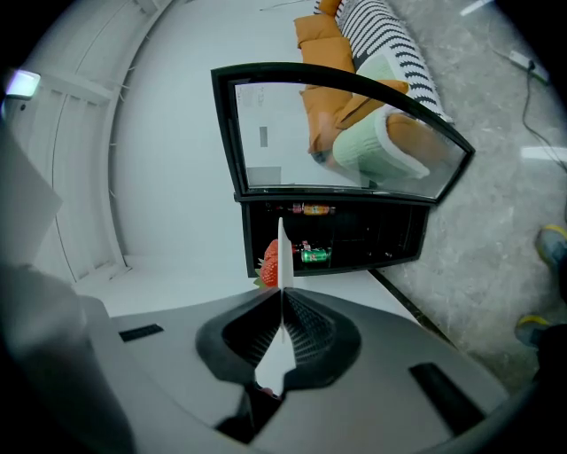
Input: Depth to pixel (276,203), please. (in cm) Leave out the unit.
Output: 58.0
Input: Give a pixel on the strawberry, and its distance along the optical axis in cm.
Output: (270,262), 15.6 cm
